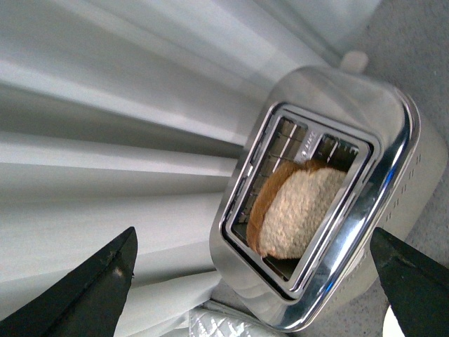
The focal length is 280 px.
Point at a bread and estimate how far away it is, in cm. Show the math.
Location: (295, 198)
Opposite edges: (263, 256), (315, 160)
Apparent size = √((315 − 263)² + (256 − 160)²) = 109 px
Physical size ≈ 9.9 cm
Depth = focal length × physical size / apparent size = 280 × 9.9 / 109 = 25.4 cm
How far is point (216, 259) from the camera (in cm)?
32.4
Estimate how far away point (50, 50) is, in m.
0.24
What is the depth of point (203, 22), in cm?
29.5
